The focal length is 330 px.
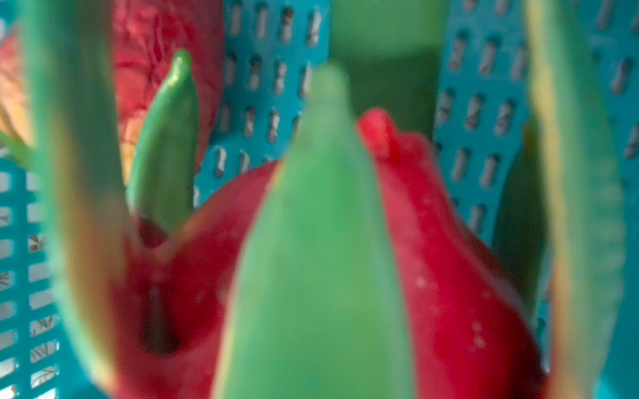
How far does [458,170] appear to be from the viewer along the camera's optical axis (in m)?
0.109

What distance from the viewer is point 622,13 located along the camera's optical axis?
0.096 meters

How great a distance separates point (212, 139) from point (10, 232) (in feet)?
0.243

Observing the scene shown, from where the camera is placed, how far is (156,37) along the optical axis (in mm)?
88

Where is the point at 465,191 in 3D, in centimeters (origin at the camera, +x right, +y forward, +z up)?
(4.7, 10.8, 0.2)

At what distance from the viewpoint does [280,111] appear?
0.116 m

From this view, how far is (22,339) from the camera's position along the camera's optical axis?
120mm

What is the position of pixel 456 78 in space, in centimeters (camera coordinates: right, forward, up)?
(4.2, 10.5, 3.4)

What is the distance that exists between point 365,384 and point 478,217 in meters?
0.083

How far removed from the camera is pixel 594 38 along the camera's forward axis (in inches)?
3.84

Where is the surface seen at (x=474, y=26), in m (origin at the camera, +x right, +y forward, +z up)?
(0.046, 0.102, 0.047)

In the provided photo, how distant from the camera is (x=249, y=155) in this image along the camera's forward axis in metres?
0.120

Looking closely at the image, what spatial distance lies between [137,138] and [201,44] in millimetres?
31

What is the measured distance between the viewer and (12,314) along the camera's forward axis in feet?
0.388

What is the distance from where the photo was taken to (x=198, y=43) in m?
0.095
